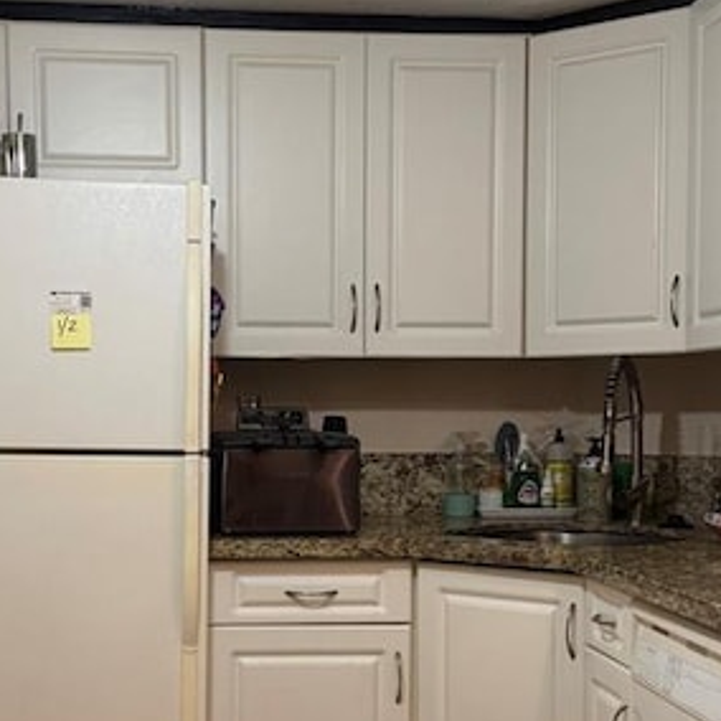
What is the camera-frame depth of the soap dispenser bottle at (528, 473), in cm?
380.3
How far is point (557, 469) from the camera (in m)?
3.814
